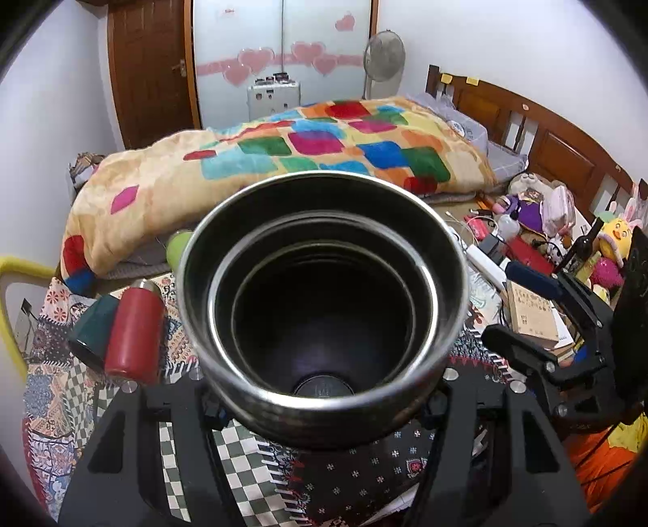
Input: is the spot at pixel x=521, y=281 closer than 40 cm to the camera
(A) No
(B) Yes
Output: B
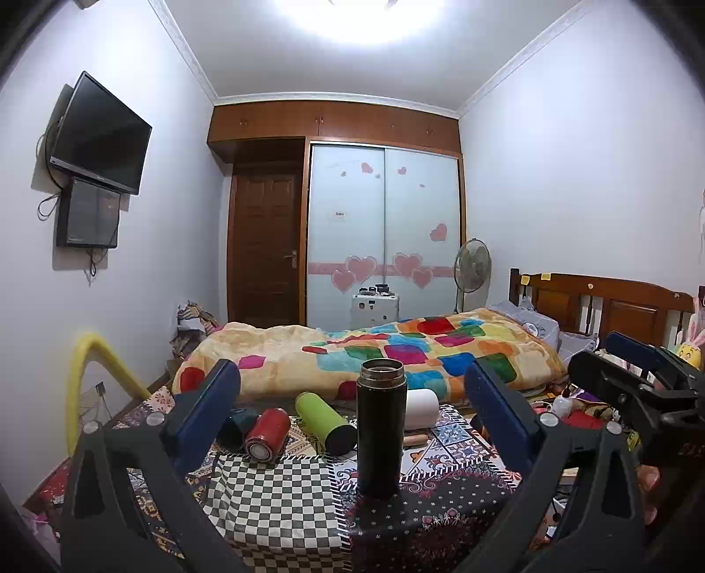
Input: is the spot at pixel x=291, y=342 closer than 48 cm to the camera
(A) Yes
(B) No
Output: B
